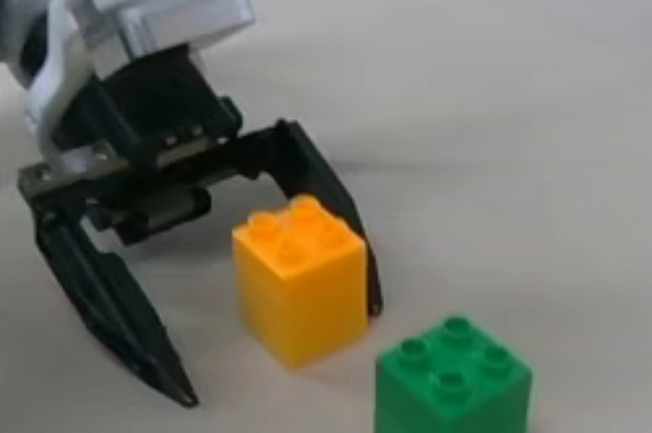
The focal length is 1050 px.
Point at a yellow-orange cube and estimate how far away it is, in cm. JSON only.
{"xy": [301, 262], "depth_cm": 30.6}
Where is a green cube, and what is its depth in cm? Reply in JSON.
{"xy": [449, 418], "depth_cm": 26.0}
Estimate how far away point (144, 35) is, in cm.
28.7
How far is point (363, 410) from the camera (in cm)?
30.9
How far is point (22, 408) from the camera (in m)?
0.310
